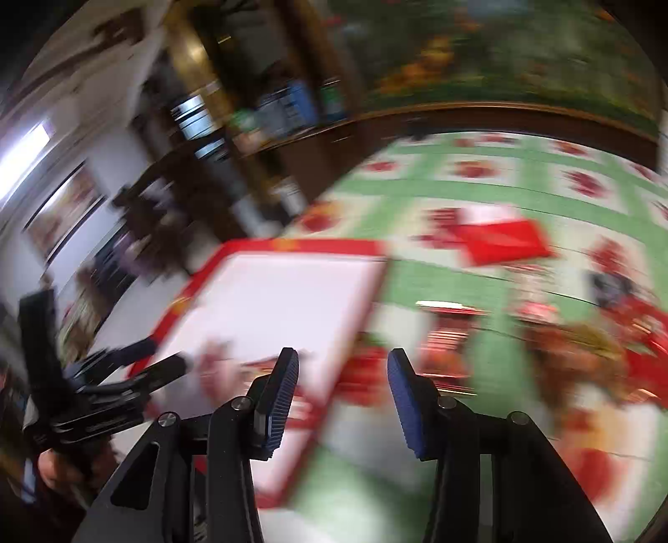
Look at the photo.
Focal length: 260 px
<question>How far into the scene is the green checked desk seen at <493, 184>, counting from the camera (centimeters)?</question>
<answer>Around 30.7 centimeters</answer>
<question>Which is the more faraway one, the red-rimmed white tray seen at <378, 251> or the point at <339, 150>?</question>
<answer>The point at <339, 150></answer>
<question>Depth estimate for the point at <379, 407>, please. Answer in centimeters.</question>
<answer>Around 16.7 centimeters</answer>
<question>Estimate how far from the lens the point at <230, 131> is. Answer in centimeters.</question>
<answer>Around 168.1 centimeters</answer>
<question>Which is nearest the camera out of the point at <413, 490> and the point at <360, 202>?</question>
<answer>The point at <413, 490></answer>
